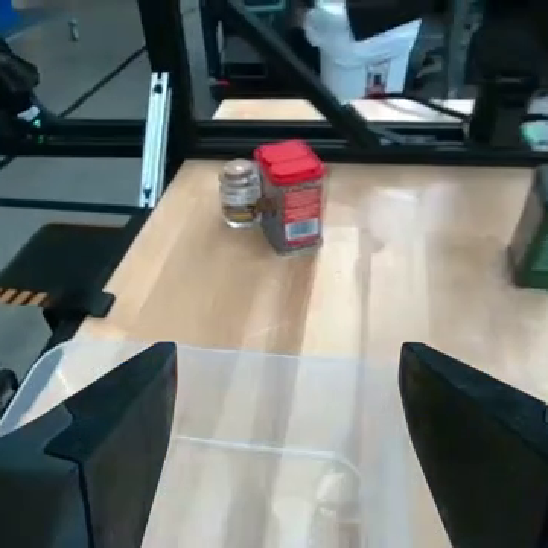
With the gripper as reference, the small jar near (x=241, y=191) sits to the left.
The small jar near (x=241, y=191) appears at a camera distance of 47 cm.
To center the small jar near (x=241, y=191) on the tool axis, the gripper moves 1 cm to the left and 3 cm down.
